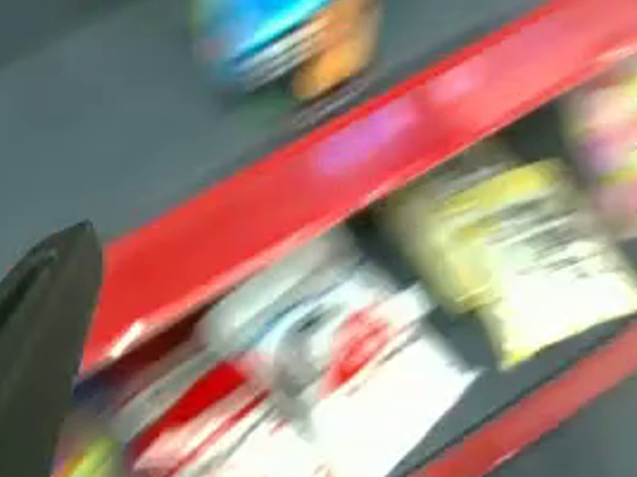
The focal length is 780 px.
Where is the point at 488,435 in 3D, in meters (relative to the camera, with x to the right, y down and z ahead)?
(0.148, 0.173, 0.665)

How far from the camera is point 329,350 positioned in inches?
26.57

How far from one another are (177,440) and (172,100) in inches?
15.20

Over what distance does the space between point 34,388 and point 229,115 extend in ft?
0.81

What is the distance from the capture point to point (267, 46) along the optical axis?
288mm

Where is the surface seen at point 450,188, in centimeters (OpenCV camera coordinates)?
(13.2, -4.9, 78.5)

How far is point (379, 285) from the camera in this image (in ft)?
2.31

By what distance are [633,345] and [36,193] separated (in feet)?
1.85

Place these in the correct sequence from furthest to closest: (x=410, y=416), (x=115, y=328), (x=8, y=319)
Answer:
1. (x=410, y=416)
2. (x=115, y=328)
3. (x=8, y=319)

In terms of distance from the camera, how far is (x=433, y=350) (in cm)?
67.9

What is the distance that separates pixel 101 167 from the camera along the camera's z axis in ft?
1.09

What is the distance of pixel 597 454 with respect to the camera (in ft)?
3.32

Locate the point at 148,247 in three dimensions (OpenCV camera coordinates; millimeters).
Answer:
(-66, 4, 305)

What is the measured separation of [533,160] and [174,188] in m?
0.57

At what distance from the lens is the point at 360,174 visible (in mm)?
327

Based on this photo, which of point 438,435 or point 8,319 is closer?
point 8,319

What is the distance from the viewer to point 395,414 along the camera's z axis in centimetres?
65.4

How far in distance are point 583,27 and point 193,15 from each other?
18.2cm

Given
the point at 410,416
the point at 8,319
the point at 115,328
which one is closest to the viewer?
the point at 8,319

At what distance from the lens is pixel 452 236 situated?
743 millimetres

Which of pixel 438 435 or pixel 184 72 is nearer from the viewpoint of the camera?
pixel 184 72

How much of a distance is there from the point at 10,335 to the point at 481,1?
290 millimetres
